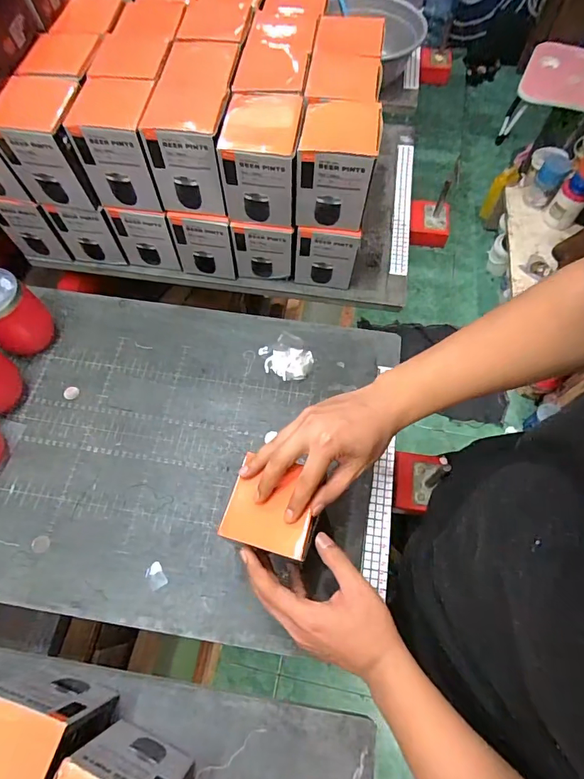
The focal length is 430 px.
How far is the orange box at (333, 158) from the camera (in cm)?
55.1
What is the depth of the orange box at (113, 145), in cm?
56.5
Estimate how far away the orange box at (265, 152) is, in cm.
55.4
